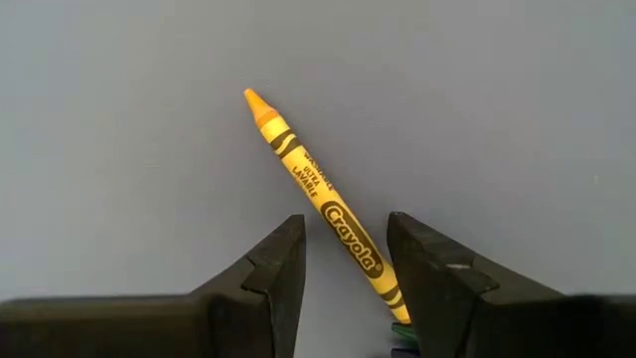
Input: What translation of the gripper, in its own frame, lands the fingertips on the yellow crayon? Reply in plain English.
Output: The end effector reaches the yellow crayon with its fingertips after moving 1.1cm to the left, 1.7cm up and 0.4cm back.
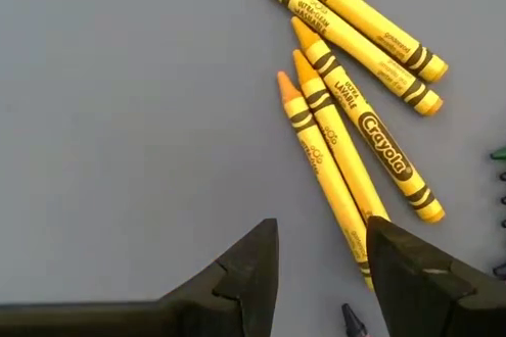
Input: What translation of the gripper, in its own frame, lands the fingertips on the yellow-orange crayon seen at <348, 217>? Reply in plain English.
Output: The end effector reaches the yellow-orange crayon seen at <348, 217> with its fingertips after moving 1.0cm to the right, 0.0cm up and 1.3cm forward.
